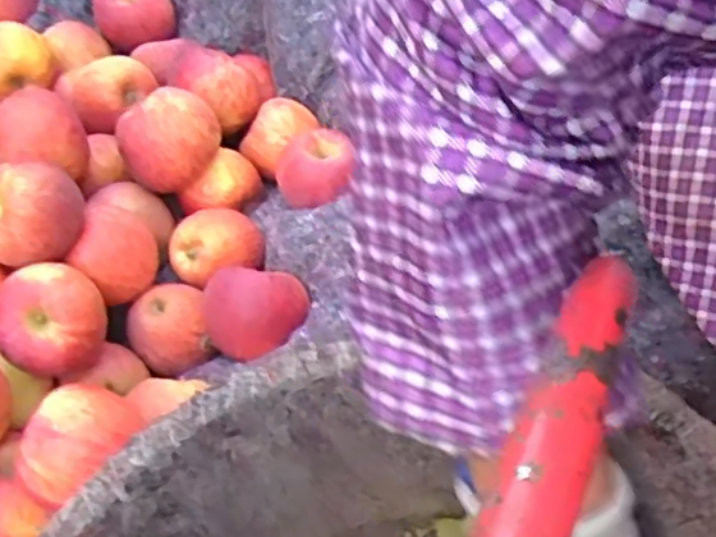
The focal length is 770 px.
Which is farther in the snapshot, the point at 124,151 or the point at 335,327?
the point at 124,151

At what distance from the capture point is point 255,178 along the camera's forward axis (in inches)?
24.91

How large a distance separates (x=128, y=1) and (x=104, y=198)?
0.841 ft

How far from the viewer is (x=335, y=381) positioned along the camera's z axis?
401 millimetres

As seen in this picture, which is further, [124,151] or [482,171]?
[124,151]

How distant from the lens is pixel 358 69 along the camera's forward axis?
0.271 metres

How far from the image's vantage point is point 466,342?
0.861 ft

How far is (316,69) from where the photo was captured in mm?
675

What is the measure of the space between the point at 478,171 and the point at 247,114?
1.473 feet

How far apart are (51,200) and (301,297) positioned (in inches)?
6.85

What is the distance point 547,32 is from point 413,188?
6.6 centimetres

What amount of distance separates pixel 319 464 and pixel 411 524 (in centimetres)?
9.8

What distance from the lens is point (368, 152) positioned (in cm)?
27.5

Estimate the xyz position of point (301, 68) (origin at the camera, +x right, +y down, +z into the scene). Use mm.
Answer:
(-50, -177, 681)

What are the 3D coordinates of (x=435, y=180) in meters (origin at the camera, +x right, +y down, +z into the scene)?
(0.025, -0.028, 0.245)

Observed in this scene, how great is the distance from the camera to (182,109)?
58.6 centimetres

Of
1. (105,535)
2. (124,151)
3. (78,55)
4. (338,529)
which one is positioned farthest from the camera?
(78,55)

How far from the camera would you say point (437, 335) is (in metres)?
0.267

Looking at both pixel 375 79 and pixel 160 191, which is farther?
pixel 160 191

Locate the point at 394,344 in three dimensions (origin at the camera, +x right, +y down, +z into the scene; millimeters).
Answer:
(14, 30, 299)

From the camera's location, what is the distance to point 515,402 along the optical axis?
0.891 ft

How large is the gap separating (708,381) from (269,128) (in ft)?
1.253

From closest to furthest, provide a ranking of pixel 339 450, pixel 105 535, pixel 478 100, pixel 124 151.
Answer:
1. pixel 478 100
2. pixel 105 535
3. pixel 339 450
4. pixel 124 151
